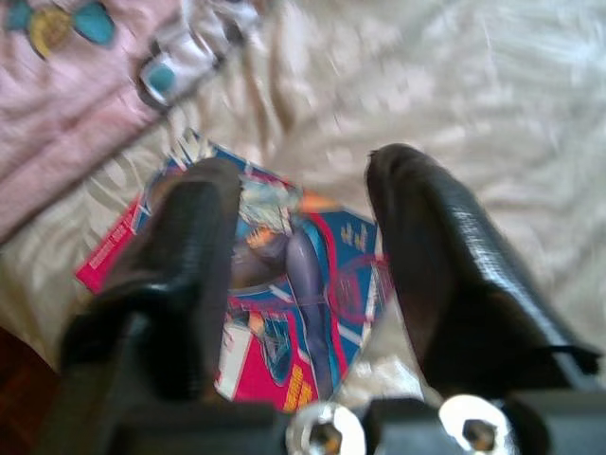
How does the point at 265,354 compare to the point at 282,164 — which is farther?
the point at 282,164

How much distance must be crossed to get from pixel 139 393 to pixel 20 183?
13.28 inches

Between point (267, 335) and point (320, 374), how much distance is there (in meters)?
0.041

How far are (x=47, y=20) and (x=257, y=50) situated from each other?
21.7cm

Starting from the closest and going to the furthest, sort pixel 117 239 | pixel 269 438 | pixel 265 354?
pixel 269 438, pixel 265 354, pixel 117 239

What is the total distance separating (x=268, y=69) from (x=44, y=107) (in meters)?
0.207

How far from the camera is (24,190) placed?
31.5cm

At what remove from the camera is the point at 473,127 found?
0.998ft

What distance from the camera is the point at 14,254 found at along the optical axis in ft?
1.007

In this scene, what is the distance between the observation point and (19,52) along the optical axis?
14.81 inches

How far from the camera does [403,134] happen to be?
0.308 m

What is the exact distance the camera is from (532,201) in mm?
269

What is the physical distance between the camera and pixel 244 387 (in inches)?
8.92

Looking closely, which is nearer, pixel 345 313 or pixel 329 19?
pixel 345 313

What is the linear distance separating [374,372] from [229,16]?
13.42 inches

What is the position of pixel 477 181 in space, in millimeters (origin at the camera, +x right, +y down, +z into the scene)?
(132, -30, 281)

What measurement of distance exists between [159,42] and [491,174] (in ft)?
1.041

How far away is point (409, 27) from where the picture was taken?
1.195ft

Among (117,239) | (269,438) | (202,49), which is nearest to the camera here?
(269,438)

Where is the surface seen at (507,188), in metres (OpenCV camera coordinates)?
(0.152, -0.025, 0.276)

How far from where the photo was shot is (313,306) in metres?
0.242

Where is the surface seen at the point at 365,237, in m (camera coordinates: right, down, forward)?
(0.043, 0.010, 0.252)

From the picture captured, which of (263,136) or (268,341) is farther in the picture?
(263,136)
